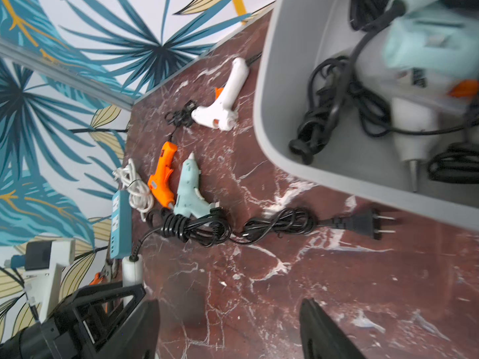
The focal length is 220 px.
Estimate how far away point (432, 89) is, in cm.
18.0
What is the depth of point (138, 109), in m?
0.68
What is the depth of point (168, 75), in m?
0.62
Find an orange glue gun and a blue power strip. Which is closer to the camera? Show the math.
Orange glue gun: pixel (158, 179), depth ≈ 47.2 cm
Blue power strip: pixel (121, 214), depth ≈ 56.3 cm
Comparison: 47.2 < 56.3
Closer: orange glue gun
